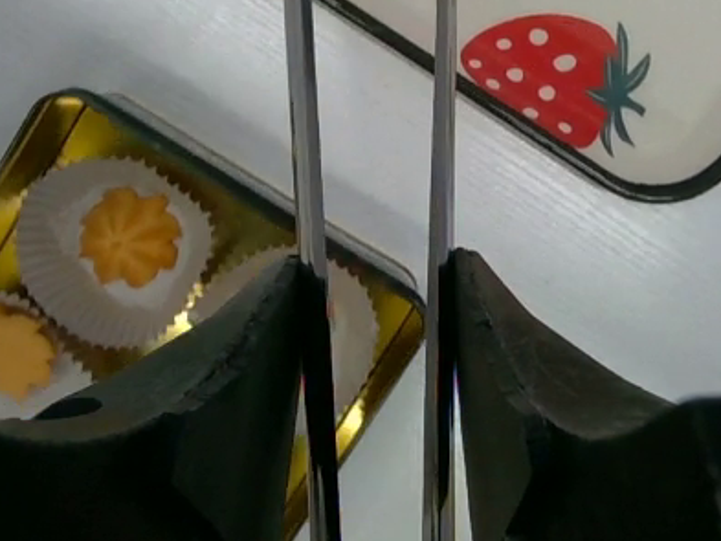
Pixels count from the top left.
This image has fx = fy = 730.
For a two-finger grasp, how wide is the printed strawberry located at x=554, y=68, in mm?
52 millimetres
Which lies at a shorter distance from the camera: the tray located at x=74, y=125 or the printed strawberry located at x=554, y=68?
the tray
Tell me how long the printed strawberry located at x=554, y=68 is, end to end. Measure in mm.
78 millimetres
